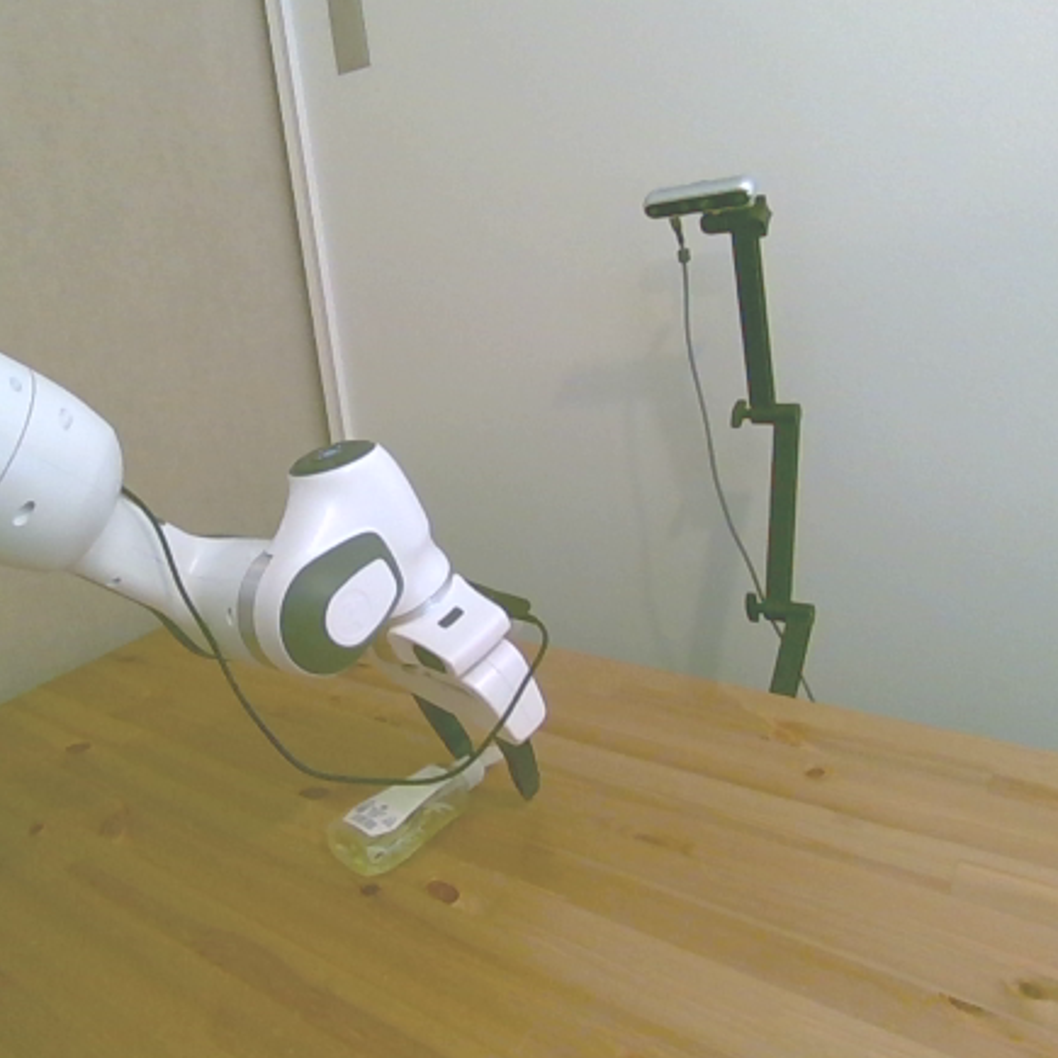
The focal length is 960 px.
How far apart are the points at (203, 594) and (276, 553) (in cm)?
7.5
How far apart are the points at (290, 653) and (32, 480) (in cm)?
22.3
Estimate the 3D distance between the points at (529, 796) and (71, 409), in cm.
50.8
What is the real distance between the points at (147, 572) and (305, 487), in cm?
12.9
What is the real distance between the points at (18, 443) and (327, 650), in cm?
25.3
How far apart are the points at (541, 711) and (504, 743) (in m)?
0.057
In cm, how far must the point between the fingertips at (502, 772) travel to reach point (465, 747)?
4.3
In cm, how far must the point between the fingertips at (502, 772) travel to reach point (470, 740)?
4.4
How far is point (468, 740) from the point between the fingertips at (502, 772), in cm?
4.4
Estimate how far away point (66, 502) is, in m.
0.523
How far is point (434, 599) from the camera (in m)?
0.741
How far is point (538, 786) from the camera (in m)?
0.819
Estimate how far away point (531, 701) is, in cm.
73.2
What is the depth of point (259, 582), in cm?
67.1
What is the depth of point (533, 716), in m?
0.734
